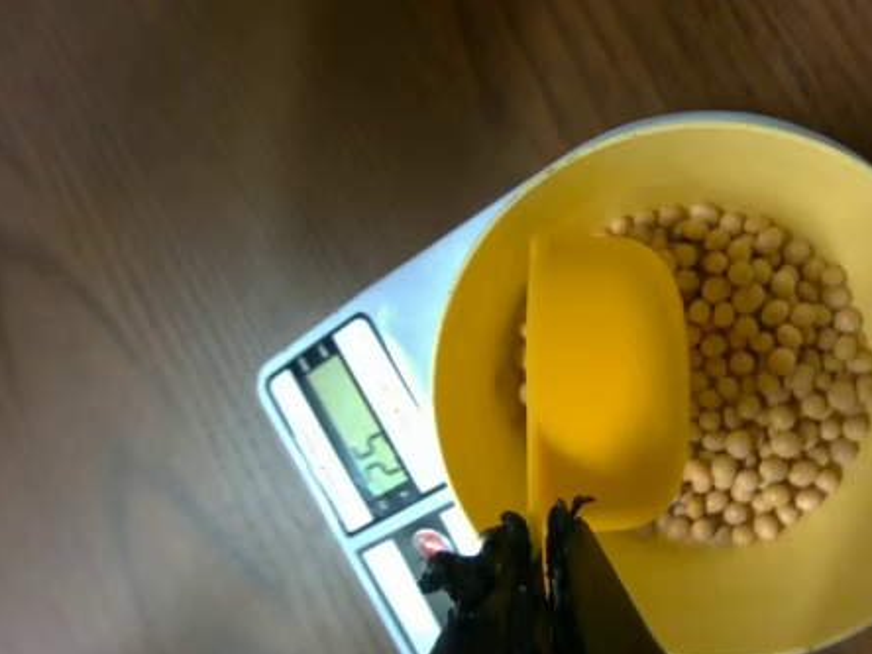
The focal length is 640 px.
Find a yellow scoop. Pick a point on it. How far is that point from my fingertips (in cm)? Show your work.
Where the fingertips would meet: at (518, 582), depth ≈ 9.5 cm
Yellow scoop: at (607, 338), depth ≈ 11.1 cm
Ahead = object depth - fingertip depth = 11.1 - 9.5 = 1.6 cm
Right of the fingertips ≈ 1.5 cm
Down from the fingertips ≈ -3.6 cm
Straight-line distance = √(ahead² + right² + down²) = √(1.6² + 1.5² + (-3.6)²) = 4.2 cm
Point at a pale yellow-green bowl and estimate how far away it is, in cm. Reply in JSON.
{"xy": [743, 605], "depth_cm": 15.1}
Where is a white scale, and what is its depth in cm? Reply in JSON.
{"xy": [344, 381], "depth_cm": 22.9}
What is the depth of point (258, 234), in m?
0.254
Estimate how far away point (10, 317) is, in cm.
28.7
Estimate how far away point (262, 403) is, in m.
0.259
